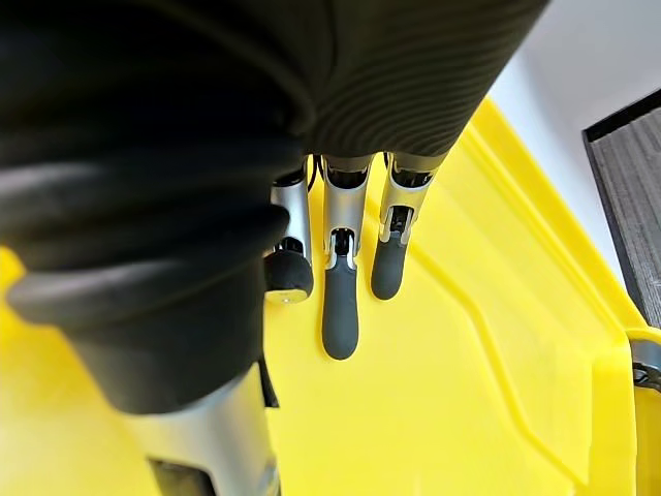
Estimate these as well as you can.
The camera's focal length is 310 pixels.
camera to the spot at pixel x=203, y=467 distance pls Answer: Close to 6.5 cm.
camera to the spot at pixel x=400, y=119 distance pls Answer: Close to 7.4 cm.
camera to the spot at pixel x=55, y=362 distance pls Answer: Close to 9.7 cm.
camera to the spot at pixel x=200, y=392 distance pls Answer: Close to 6.1 cm.
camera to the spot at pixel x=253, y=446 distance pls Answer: Close to 7.2 cm.
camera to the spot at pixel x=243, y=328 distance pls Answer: Close to 6.3 cm.
